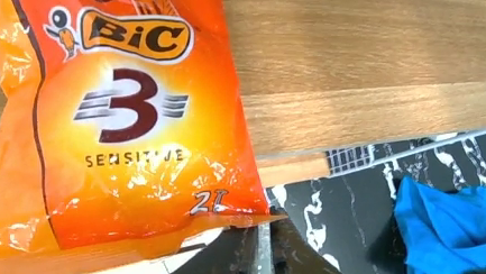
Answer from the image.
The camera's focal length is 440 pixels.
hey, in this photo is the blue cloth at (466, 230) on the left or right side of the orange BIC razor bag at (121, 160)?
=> right
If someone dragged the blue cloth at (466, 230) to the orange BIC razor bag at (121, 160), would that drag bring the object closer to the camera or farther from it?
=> closer
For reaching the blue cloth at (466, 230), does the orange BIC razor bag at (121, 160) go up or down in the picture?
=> down
